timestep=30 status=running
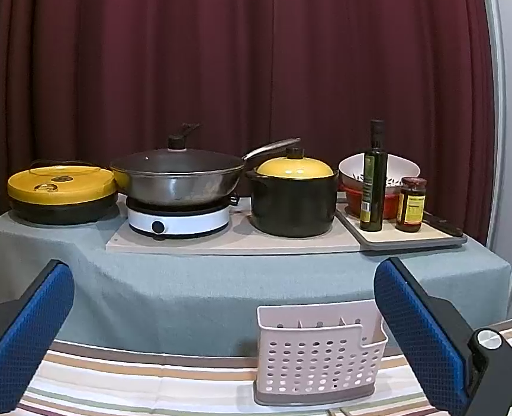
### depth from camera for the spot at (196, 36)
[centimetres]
106.5 centimetres

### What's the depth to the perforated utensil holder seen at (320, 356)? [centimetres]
46.7 centimetres

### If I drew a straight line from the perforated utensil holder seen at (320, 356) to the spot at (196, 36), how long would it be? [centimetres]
99.9 centimetres

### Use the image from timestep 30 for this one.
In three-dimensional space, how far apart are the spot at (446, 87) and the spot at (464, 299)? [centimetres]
71.0 centimetres

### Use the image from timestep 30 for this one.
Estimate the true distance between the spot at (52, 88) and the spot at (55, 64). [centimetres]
8.3 centimetres

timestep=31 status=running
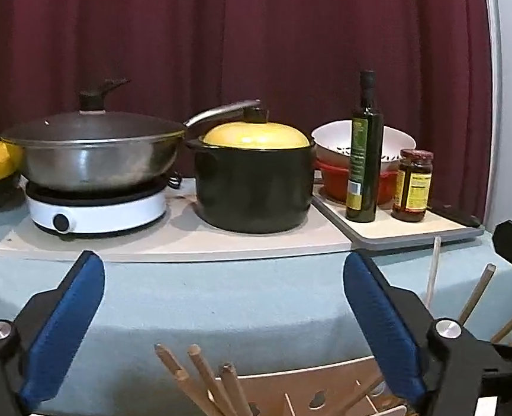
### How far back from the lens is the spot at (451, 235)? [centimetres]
58.3 centimetres

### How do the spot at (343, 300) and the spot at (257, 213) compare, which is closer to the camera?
the spot at (343, 300)

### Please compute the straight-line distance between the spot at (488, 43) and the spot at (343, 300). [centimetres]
86.4 centimetres

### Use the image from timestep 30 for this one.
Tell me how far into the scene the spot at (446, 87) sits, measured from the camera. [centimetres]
106.3 centimetres

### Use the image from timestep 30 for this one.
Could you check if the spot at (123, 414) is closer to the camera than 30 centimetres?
no

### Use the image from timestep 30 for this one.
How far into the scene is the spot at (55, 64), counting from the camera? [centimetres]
102.9 centimetres

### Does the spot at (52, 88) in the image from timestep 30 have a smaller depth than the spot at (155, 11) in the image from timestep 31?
no

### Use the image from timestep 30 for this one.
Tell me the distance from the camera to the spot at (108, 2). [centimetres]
98.2 centimetres

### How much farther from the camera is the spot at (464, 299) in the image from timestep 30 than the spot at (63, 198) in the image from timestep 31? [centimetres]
24.4 centimetres

